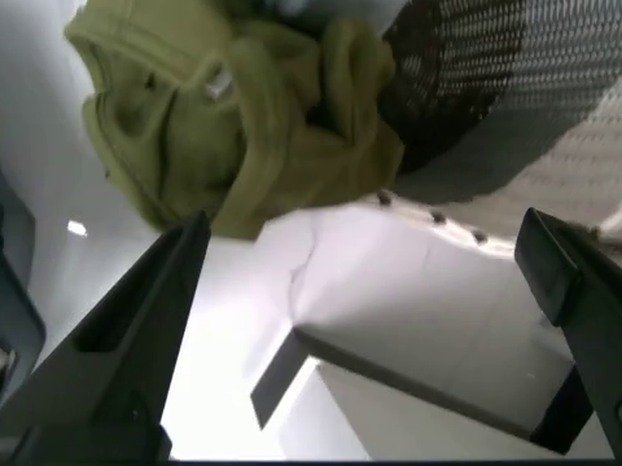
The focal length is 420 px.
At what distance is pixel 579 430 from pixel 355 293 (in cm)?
70.6

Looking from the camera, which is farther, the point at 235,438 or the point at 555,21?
the point at 235,438

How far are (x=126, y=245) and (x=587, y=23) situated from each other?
2.218 feet

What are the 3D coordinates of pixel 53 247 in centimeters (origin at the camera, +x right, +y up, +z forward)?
(-35.3, -2.1, 58.9)

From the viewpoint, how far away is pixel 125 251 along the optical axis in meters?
0.620

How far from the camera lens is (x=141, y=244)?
624 millimetres

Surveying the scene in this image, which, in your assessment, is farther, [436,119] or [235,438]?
[235,438]

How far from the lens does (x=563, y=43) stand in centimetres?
51.2

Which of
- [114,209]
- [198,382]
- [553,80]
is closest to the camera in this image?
[553,80]

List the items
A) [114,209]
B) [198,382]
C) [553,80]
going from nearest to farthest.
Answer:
[553,80] → [114,209] → [198,382]

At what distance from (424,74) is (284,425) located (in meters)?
0.603

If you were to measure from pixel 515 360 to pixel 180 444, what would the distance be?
755 mm

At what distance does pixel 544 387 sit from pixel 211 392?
837mm

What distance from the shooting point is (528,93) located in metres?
0.530

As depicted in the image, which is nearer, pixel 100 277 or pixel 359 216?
pixel 100 277

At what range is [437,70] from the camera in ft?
2.183

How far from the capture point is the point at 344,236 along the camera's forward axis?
0.732 meters

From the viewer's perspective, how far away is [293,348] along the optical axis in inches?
28.15

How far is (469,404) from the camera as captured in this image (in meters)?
0.947

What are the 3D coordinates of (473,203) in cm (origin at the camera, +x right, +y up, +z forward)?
(15.4, 2.8, 38.8)

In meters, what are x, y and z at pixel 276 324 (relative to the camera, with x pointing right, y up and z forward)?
(-0.059, -0.159, 0.733)

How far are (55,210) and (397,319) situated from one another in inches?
23.73

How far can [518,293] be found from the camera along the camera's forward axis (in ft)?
3.000
